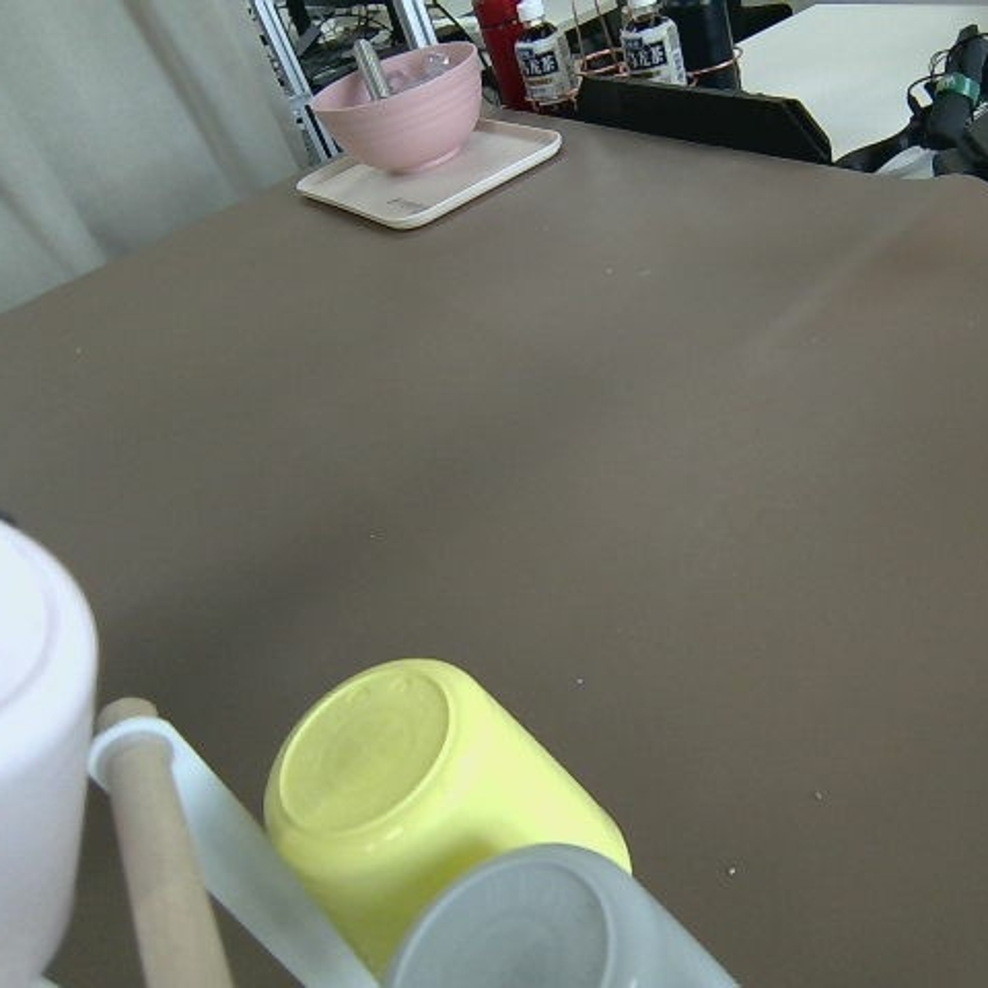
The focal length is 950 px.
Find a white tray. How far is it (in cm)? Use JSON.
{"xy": [503, 149], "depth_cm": 106.9}
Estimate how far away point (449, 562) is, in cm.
53.0
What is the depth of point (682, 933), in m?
0.188
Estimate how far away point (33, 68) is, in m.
1.486
